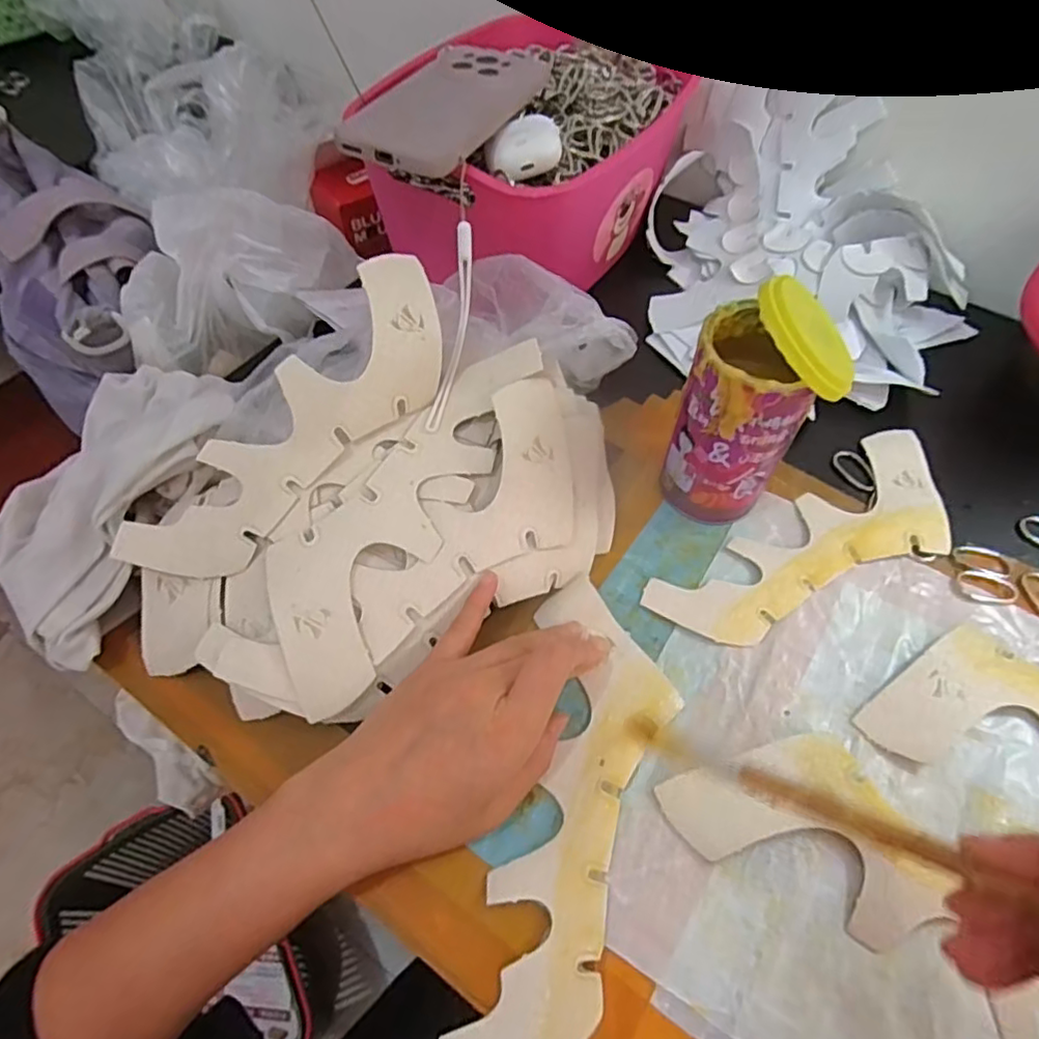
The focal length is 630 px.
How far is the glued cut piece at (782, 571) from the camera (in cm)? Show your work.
Opposite edges: (643, 606), (930, 470)
Actual size across the line of sight ≈ 19.2 cm
Size in the image = √((930 − 643)² + (606 − 470)²) = 318 px
Distance from the camera = focal length × actual size ÷ size in the image = 630 × 19.2 ÷ 318 = 38.0 cm
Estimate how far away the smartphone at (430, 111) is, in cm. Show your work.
Opposite edges: (374, 161), (526, 51)
Actual size across the line of sight ≈ 12.1 cm
Size in the image = √((526 − 374)² + (161 − 51)²) = 188 px
Distance from the camera = focal length × actual size ÷ size in the image = 630 × 12.1 ÷ 188 = 40.5 cm
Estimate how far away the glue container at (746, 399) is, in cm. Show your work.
Opposite edges: (821, 303), (662, 492)
Actual size across the line of sight ≈ 13.6 cm
Size in the image = √((821 − 662)² + (492 − 303)²) = 247 px
Distance from the camera = focal length × actual size ÷ size in the image = 630 × 13.6 ÷ 247 = 34.7 cm
